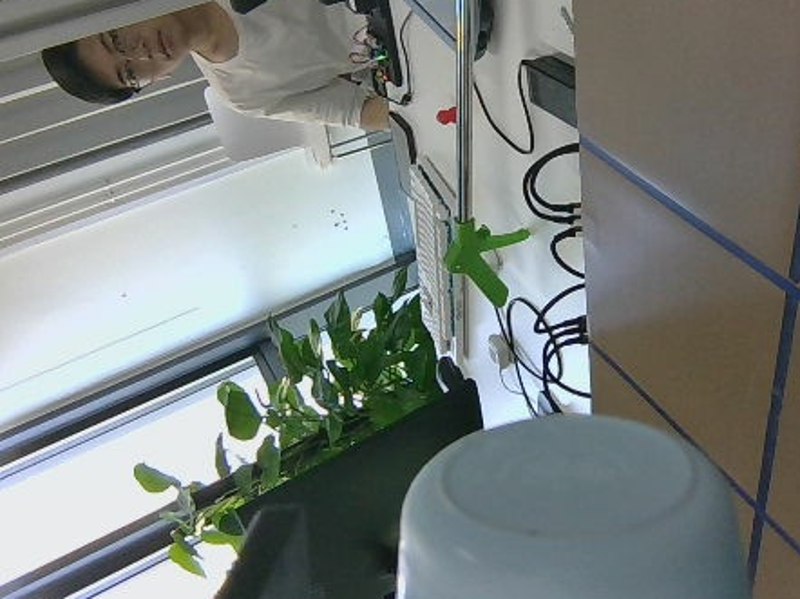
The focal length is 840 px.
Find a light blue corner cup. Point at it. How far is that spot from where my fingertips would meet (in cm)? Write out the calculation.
Where the fingertips would meet: at (557, 522), depth ≈ 16.0 cm
Light blue corner cup: at (578, 534), depth ≈ 12.8 cm
Ahead = object depth − fingertip depth = 12.8 − 16.0 = -3.2 cm
Right of the fingertips ≈ 0.1 cm
Down from the fingertips ≈ -1.0 cm
Total distance = √(ahead² + right² + down²) = √((-3.2)² + 0.1² + (-1.0)²) = 3.4 cm
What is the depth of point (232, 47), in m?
1.542
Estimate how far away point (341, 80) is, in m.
1.703
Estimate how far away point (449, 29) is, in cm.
98.7
